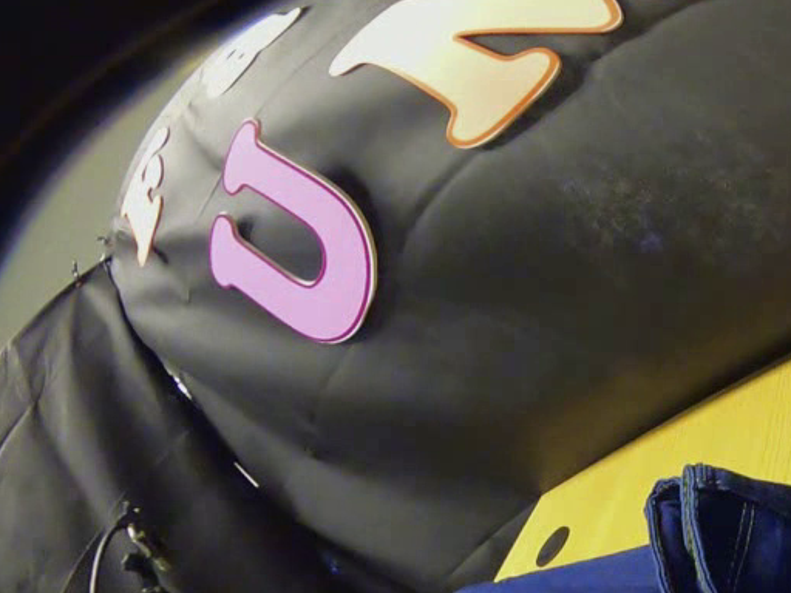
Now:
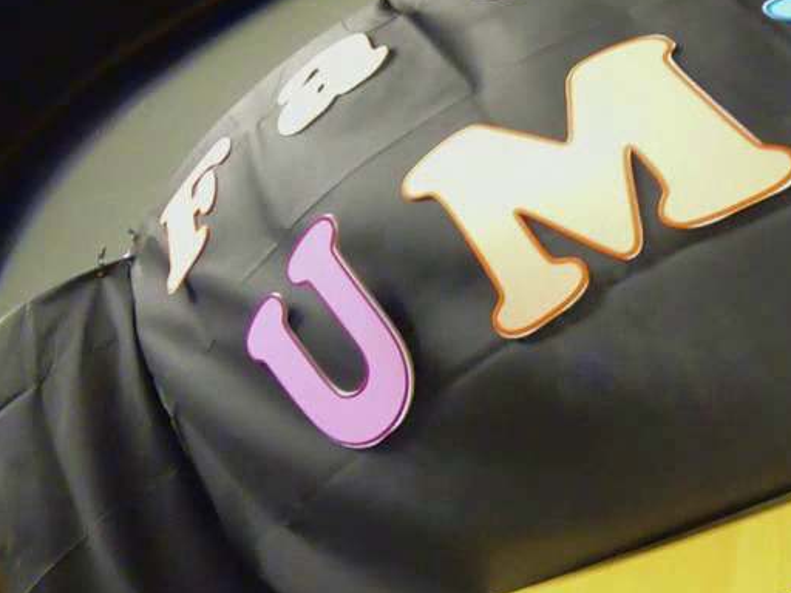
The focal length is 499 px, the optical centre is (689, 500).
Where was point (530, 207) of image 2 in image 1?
[473, 27]
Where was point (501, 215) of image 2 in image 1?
[441, 45]
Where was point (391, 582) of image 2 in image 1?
[424, 494]
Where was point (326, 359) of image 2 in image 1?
[283, 254]
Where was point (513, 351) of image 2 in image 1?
[479, 162]
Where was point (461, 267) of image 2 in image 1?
[403, 105]
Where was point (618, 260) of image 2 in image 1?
[594, 35]
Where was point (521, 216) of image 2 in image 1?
[464, 38]
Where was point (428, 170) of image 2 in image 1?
[354, 46]
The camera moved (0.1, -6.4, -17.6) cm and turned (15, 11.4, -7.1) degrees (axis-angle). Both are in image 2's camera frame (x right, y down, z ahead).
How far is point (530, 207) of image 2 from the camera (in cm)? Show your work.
Match in image 1: (473, 27)
Lens distortion: too large to triangulate
Estimated depth ~ 43.4 cm
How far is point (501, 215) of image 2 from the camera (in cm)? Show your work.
Match in image 1: (441, 45)
Lens distortion: too large to triangulate
Estimated depth ~ 43.9 cm
